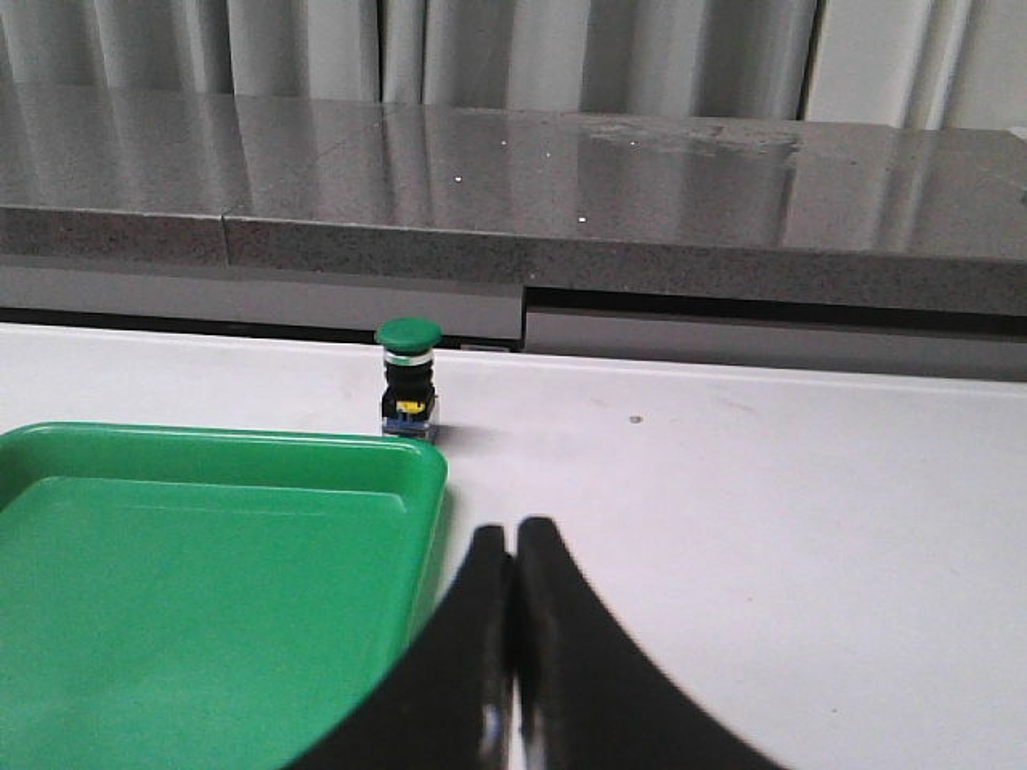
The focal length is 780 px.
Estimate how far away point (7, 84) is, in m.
1.118
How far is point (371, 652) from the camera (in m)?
0.348
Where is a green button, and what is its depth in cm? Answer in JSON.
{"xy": [405, 336], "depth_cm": 46.0}
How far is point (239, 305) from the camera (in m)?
0.629
